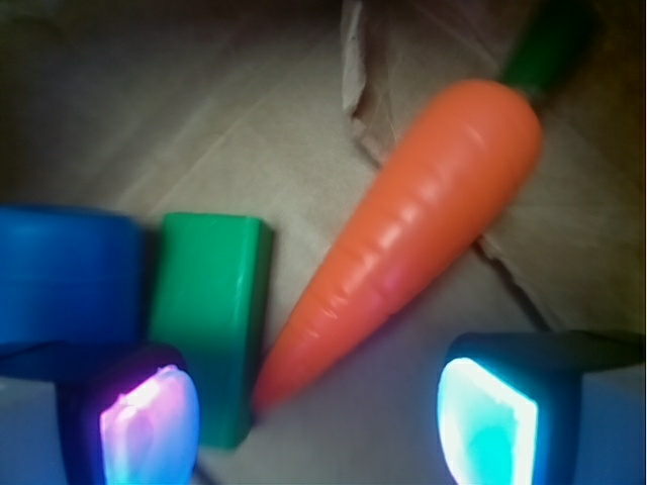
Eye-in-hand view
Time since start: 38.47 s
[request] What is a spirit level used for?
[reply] A spirit level is used to check whether a surface is level or upright.
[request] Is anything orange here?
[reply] Yes, something is orange.
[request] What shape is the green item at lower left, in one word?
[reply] Rectangular
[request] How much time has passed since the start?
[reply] 38.47 s have passed since the start.
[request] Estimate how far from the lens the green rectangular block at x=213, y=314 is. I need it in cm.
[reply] Roughly 9.0 cm
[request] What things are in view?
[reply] A toy carrot, a green block, a rounded blue object and two lit gripper fingertips are in view, on a brown surface.
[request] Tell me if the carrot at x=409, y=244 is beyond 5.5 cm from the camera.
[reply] Yes
